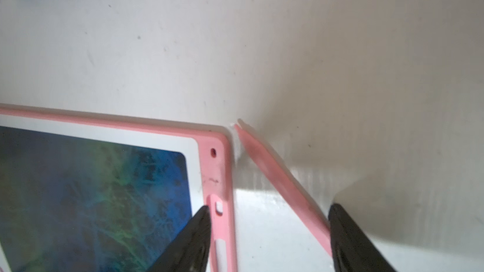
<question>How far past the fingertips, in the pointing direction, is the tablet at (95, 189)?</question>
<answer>Roughly 33mm.</answer>
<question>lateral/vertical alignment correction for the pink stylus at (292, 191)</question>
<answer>You'd go 12mm right and 9mm up.</answer>
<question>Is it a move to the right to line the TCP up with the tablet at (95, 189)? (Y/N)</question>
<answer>N.</answer>
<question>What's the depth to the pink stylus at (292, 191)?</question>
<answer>Its depth is about 97mm.</answer>
